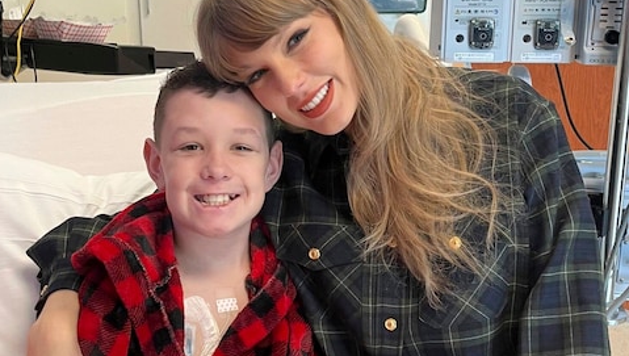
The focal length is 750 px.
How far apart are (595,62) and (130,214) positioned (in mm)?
945

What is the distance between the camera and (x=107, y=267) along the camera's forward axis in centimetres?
104

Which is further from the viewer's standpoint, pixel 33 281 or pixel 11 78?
pixel 11 78

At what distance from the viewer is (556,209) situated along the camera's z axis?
3.72 feet

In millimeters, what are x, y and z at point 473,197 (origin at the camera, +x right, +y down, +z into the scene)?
(244, 30, 1149)

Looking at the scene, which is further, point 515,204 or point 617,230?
point 617,230

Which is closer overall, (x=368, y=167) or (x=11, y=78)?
(x=368, y=167)

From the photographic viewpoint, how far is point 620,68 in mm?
1390

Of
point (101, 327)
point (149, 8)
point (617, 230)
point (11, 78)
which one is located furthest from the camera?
point (149, 8)

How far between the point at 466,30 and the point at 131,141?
0.83m

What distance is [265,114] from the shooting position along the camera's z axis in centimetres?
112

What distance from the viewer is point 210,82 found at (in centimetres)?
108

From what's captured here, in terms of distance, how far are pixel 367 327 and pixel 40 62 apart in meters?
1.98

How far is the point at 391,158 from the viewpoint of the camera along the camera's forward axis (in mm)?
1141

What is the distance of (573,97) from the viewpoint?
2696 mm

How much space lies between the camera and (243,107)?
3.52 feet

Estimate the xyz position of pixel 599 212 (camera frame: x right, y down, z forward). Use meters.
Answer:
(0.55, 0.07, 1.45)

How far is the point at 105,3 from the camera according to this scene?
13.5ft

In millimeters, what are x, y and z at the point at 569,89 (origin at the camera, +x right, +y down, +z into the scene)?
(916, -316, 2688)

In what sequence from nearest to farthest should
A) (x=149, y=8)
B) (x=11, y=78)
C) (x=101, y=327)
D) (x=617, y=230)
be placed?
(x=101, y=327) < (x=617, y=230) < (x=11, y=78) < (x=149, y=8)

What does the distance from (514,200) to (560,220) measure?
0.07 meters

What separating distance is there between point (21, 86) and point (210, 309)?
1.28m

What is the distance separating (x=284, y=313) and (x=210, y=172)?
0.77 feet
